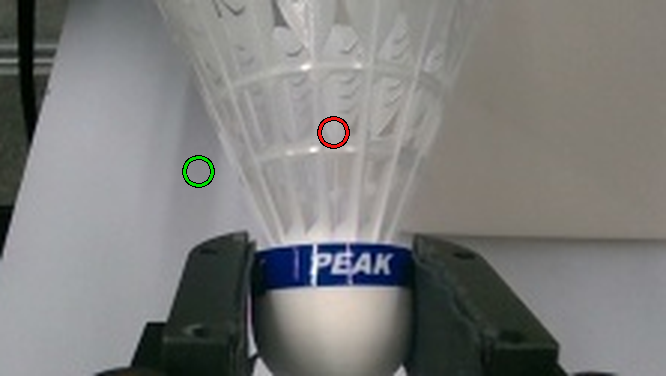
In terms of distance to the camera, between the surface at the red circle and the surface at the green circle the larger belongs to the surface at the green circle.
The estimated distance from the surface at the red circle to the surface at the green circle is 21 cm.
